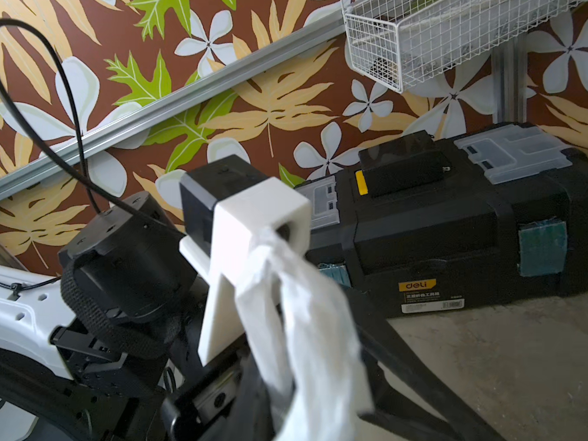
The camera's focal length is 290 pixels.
Which lateral side of the basket at (470,15), as seen in the photo, are the fingertips on?

left

For the black toolbox at (494,226) to reach the basket at (470,15), which vertical direction in the image does it need to move?

up

which way sideways does the black toolbox at (494,226) need to go in the picture to line up with the gripper?

left

